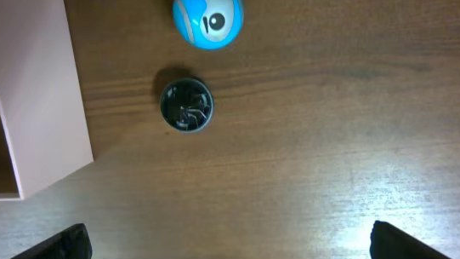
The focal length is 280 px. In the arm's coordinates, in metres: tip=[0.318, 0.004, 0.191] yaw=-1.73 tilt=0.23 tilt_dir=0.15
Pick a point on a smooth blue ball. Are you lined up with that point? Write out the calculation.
Smooth blue ball: at (207, 8)
Going straight down, the gripper lands at: (237, 132)
Offset right in the picture ≈ -0.023 m
Offset up in the picture ≈ 0.108 m
Picture right, in the arm's axes = (cos(yaw), sin(yaw)) = (cos(-1.73), sin(-1.73)) = (-0.159, -0.987)
Picture up, in the arm's axes = (-sin(yaw), cos(yaw)) = (0.987, -0.159)
Move = offset right × picture right + offset up × picture up = -0.023 × (-0.159, -0.987) + 0.108 × (0.987, -0.159) = (0.110, 0.006) m
New position = tip + move = (0.318, 0.004) + (0.110, 0.006) = (0.428, 0.010) m
Distance to move = √(0.110² + 0.006²) = 0.110 m
Lined up (within 0.02 m)? 0.110 ≥ 0.02, so no
